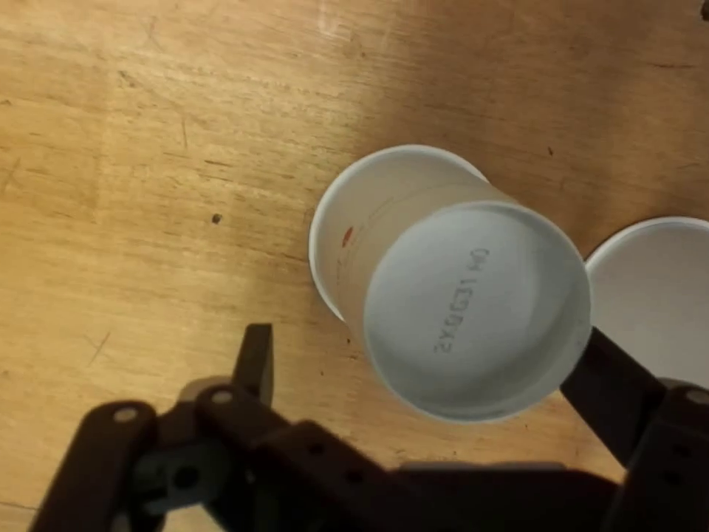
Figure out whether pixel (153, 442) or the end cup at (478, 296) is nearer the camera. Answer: pixel (153, 442)
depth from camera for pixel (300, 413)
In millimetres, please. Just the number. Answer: 260
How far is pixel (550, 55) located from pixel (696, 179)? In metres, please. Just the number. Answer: 0.086
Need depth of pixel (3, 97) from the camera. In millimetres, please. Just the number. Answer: 221
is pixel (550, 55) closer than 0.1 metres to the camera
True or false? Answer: false
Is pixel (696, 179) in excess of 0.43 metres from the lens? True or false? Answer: false
